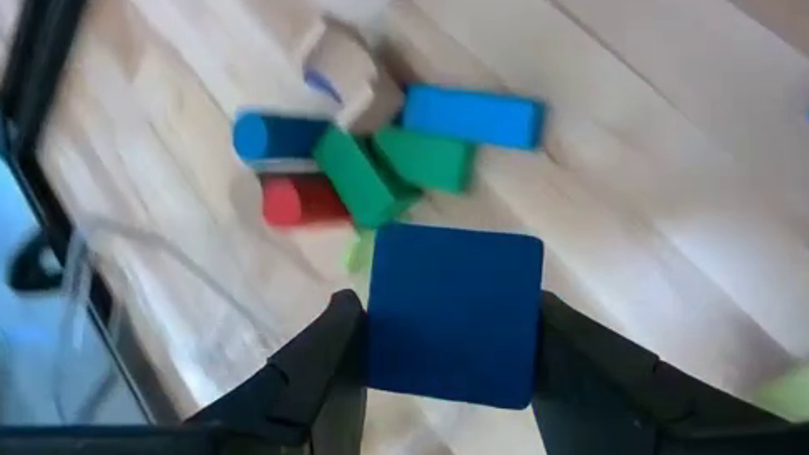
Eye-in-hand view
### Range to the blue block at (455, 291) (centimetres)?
9.5

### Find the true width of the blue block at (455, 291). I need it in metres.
0.030

